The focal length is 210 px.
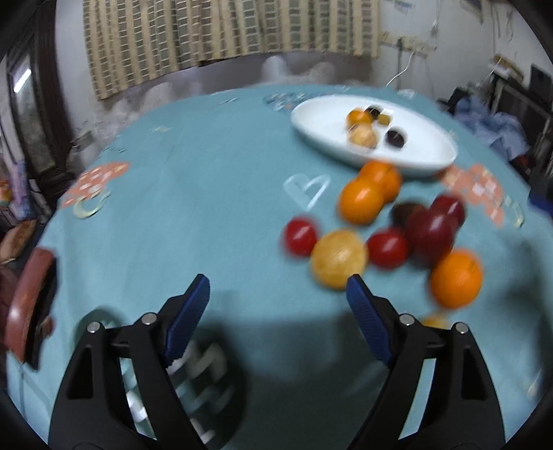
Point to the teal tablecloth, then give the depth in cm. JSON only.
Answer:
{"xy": [194, 194], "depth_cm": 21.5}

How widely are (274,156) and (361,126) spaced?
0.401ft

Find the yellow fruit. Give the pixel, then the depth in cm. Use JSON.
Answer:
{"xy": [338, 259], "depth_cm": 12.6}

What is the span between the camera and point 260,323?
0.126 m

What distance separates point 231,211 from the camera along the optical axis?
0.196m

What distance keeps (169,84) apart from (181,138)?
0.848 meters

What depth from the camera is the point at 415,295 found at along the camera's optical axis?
0.412 ft

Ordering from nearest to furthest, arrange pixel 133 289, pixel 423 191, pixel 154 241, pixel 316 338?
pixel 316 338, pixel 133 289, pixel 154 241, pixel 423 191

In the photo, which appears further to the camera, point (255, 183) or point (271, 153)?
point (271, 153)

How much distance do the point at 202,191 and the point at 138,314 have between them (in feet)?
0.463

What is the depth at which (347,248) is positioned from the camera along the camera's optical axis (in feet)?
0.420

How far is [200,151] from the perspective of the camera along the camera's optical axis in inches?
11.06

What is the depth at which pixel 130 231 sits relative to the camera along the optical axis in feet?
0.598

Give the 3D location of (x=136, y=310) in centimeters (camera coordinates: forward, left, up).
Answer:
(12.7, 10.8, -7.0)

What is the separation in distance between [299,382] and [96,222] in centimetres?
26.5

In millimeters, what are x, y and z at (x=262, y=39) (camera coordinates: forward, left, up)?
(697, 60, 807)

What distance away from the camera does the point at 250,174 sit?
9.19 inches

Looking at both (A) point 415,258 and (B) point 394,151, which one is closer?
(A) point 415,258

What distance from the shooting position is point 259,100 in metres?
0.423
